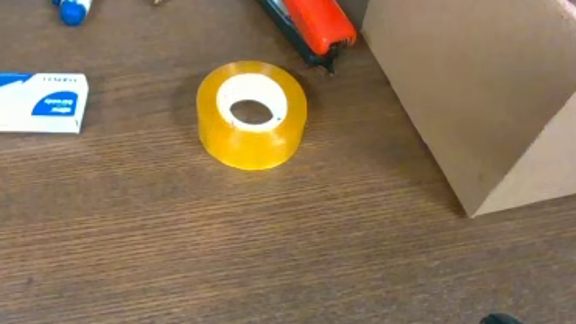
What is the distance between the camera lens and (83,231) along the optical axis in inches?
8.46

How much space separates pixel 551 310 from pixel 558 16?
0.401 feet

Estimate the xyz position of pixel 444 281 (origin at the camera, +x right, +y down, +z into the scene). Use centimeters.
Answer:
(6.6, 5.1, 22.4)

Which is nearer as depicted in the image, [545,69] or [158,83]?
[545,69]

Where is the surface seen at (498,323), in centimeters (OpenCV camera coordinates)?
(3.7, 2.9, 9.3)

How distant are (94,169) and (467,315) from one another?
0.178 meters

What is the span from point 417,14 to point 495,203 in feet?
0.314

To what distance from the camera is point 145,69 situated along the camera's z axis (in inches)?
10.80

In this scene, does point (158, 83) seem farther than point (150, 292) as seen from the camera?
Yes

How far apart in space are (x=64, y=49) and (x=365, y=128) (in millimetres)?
173

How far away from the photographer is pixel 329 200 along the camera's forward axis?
0.788 ft

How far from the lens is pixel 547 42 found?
0.182 metres

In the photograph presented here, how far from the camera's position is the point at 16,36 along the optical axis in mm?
277

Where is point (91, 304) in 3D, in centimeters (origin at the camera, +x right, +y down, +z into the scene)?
(-8.0, 5.8, 19.7)

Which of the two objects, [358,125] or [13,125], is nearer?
[13,125]

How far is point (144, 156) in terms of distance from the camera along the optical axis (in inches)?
9.48

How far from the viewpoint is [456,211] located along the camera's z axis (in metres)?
0.246

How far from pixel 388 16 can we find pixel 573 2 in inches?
6.06

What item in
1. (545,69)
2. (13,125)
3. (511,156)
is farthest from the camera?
(13,125)

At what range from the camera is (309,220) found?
0.233m

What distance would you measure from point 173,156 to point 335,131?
0.275ft

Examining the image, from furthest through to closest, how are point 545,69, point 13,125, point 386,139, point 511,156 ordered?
point 386,139, point 13,125, point 511,156, point 545,69

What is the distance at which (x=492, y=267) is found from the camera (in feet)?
0.759
